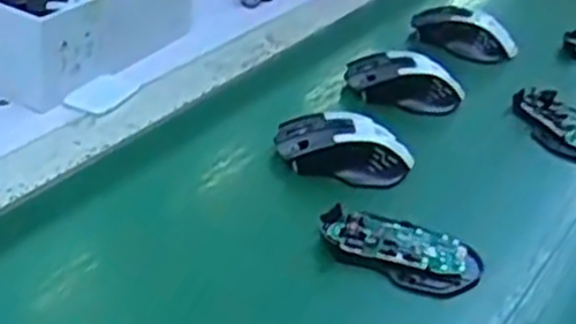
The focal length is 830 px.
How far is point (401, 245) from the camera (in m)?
0.59
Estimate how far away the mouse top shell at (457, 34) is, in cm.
91.6
